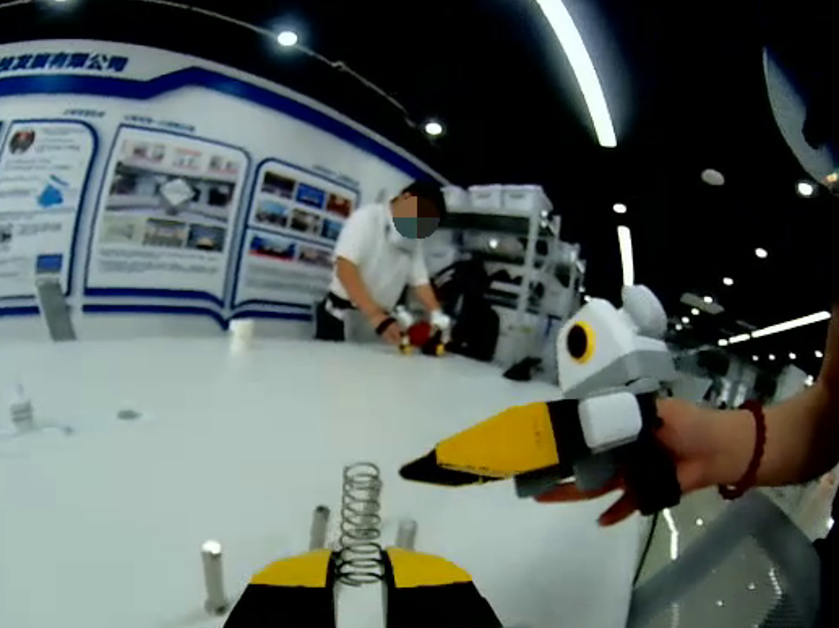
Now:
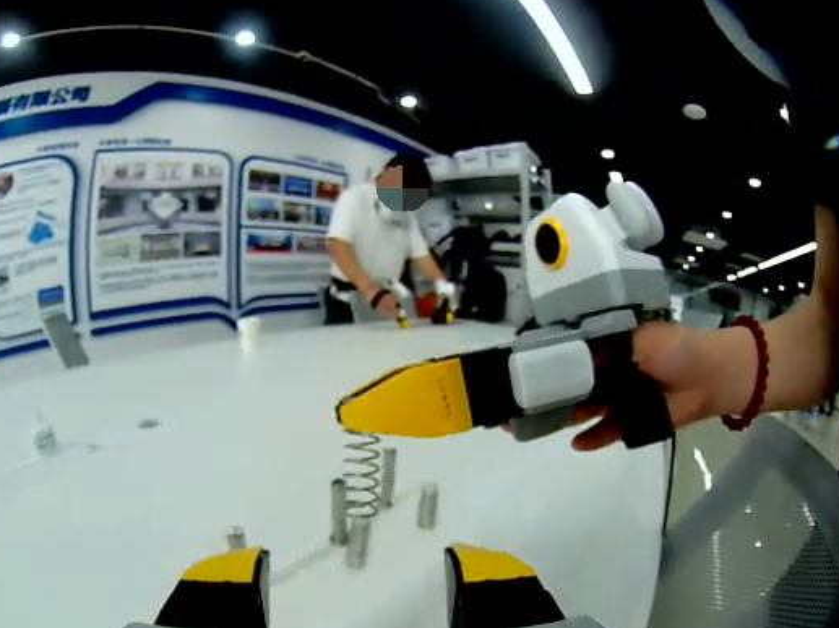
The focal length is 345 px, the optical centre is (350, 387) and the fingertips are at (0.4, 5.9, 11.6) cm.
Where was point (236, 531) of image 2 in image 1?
[212, 548]
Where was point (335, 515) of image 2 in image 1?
[313, 540]
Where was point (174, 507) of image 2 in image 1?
[148, 508]
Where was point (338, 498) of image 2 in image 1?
[319, 525]
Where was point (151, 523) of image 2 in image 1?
[123, 522]
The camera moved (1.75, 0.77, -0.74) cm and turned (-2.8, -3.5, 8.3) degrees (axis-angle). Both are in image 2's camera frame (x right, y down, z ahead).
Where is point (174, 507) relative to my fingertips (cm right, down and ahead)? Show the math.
Match in image 1: (148, 508)
Lens distortion: too large to triangulate
Depth ~ 28.5 cm
Right of the camera ~ -16.8 cm
Down from the camera ~ 11.4 cm
Offset = (right, down, depth) - fingertips = (-16.8, 11.4, 28.5) - (0.4, 5.9, 11.6) = (-17.2, 5.5, 16.9) cm
Between the fingers? no
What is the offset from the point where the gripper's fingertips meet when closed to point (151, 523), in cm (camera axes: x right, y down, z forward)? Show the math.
Match in image 1: (123, 522)
Lens distortion: too large to triangulate
Depth ~ 25.8 cm
Right of the camera ~ -18.0 cm
Down from the camera ~ 12.3 cm
Offset = (right, down, depth) - fingertips = (-18.0, 12.3, 25.8) - (0.4, 5.9, 11.6) = (-18.4, 6.4, 14.2) cm
Between the fingers? no
